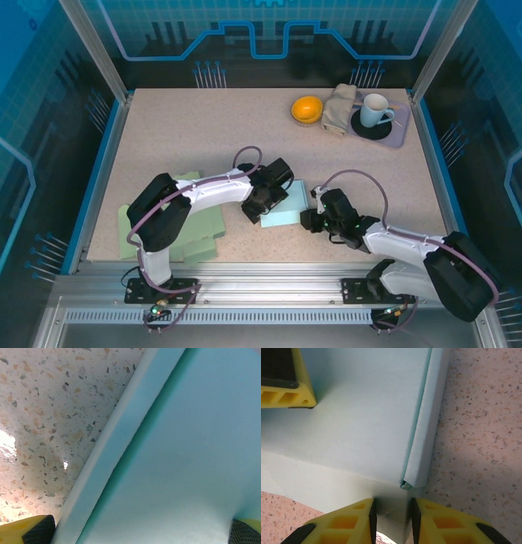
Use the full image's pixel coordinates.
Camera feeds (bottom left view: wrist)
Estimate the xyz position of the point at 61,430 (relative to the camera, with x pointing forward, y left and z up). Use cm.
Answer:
(10.0, 3.2, 0.7)

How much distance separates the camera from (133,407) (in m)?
0.064

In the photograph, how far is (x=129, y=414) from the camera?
6.5cm

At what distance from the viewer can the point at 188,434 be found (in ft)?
0.240

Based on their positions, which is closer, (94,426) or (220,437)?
(220,437)

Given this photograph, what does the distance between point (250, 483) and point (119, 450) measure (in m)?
0.058

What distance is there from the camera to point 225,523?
86 mm

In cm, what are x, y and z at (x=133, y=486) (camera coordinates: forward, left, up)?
(7.2, -0.1, -1.4)

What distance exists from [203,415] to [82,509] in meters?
0.052

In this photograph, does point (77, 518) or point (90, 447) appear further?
point (90, 447)

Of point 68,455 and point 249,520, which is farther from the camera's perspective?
point 68,455

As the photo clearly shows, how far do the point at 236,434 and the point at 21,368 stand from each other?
0.294 ft

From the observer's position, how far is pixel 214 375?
6.9 centimetres

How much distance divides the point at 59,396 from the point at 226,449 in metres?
0.074

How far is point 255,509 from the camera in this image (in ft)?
0.290

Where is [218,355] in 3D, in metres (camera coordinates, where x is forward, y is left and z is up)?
(0.067, -0.029, 0.029)

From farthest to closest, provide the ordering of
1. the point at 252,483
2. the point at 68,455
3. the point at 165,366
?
the point at 68,455
the point at 252,483
the point at 165,366

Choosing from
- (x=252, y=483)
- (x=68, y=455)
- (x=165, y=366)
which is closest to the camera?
(x=165, y=366)

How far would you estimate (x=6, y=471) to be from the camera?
103mm

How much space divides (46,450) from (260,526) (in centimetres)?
9.7

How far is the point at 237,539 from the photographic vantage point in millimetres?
85

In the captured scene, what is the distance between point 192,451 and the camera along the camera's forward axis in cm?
7.5

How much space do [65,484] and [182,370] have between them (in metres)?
0.080
